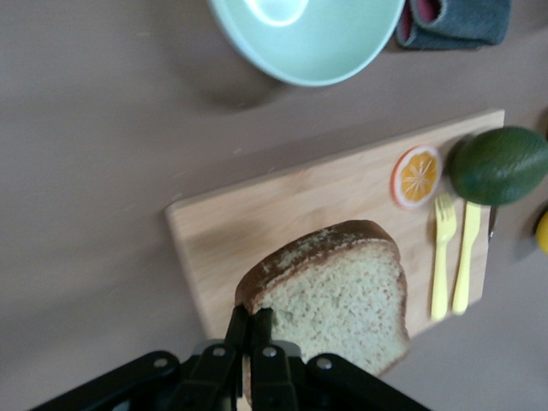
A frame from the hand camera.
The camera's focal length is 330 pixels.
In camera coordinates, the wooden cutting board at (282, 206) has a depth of 0.26 m.
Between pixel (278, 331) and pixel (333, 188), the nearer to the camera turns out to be pixel (278, 331).
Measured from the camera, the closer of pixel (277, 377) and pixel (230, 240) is pixel (277, 377).
